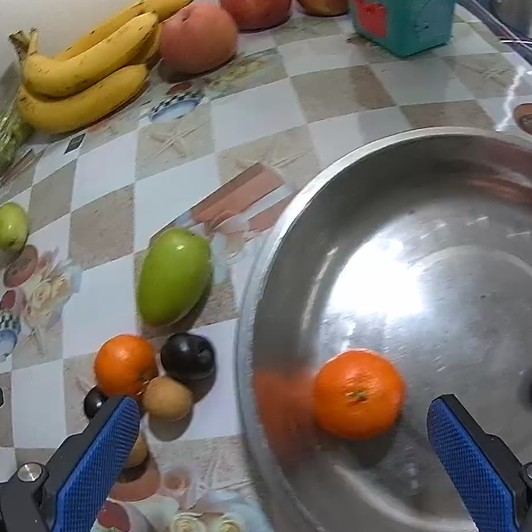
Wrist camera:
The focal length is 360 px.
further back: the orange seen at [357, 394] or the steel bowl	the steel bowl
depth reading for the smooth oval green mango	17.6 centimetres
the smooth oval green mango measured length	5.3 centimetres
